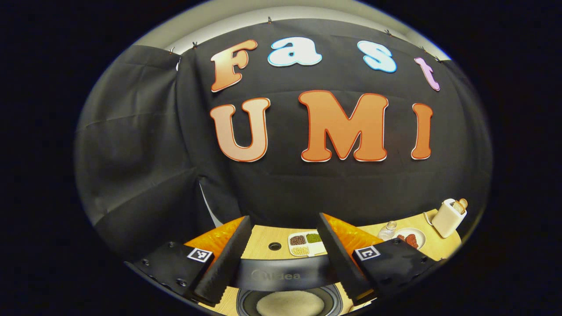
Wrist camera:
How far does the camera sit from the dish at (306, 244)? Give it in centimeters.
49.5 centimeters

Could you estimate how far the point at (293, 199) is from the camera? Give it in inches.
25.0 inches

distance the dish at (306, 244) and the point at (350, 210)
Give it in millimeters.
272 millimeters

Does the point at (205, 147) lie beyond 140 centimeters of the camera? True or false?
false

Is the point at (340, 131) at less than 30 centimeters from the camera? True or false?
false

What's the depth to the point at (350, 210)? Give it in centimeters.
57.5 centimeters

